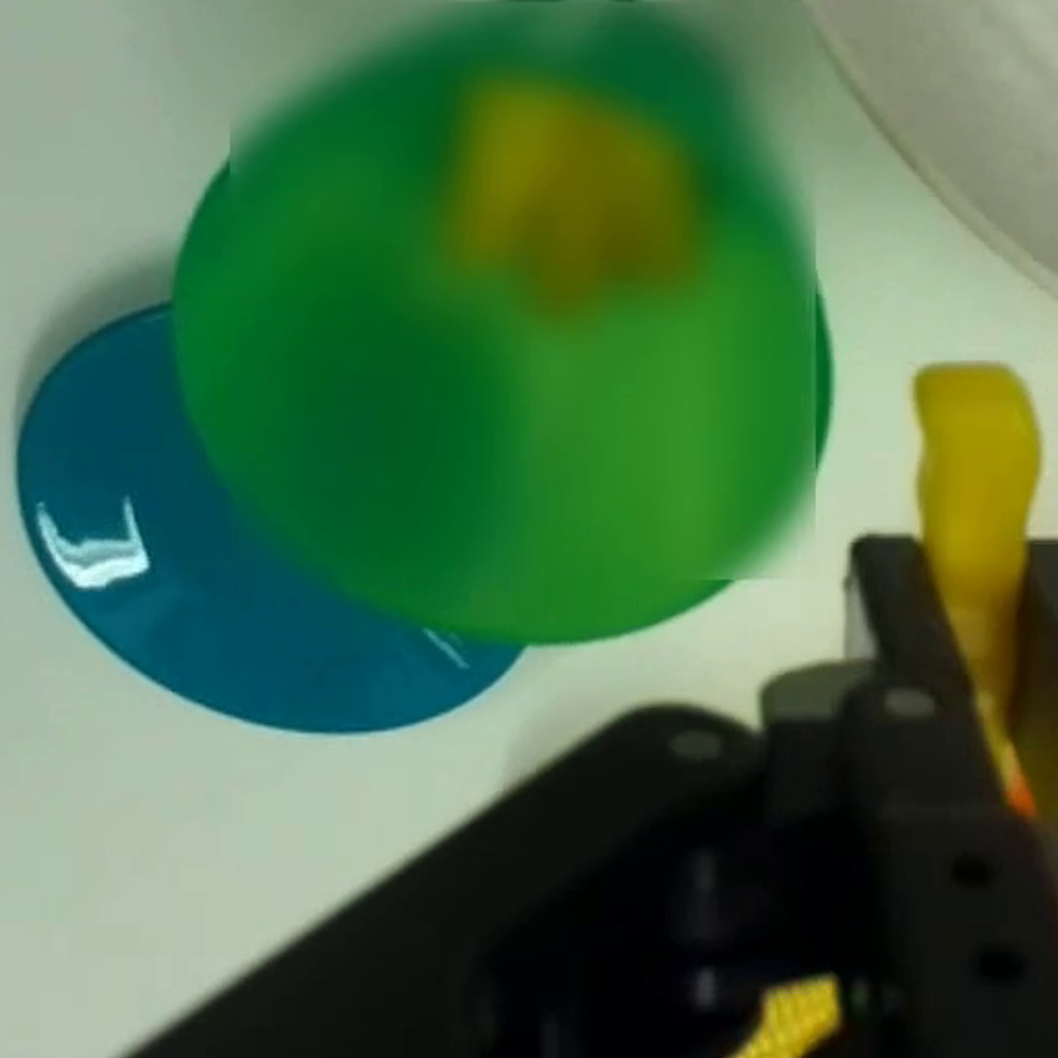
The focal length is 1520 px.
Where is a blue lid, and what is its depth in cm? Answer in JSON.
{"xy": [278, 653], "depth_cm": 29.5}
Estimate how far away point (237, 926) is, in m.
0.355
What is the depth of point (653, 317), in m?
0.167
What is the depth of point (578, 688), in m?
0.305
